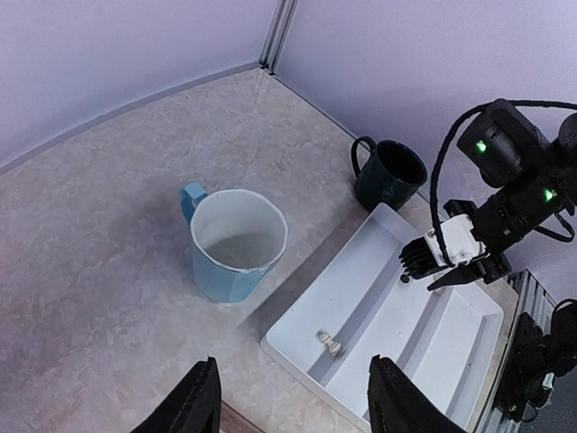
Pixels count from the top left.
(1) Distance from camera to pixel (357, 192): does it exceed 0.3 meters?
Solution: yes
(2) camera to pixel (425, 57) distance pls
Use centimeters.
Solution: 47.9 centimeters
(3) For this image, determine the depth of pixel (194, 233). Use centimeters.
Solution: 25.0 centimeters
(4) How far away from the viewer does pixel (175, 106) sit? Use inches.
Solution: 19.3 inches
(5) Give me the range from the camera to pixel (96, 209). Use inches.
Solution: 13.6 inches
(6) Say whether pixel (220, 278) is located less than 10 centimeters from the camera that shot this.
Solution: no
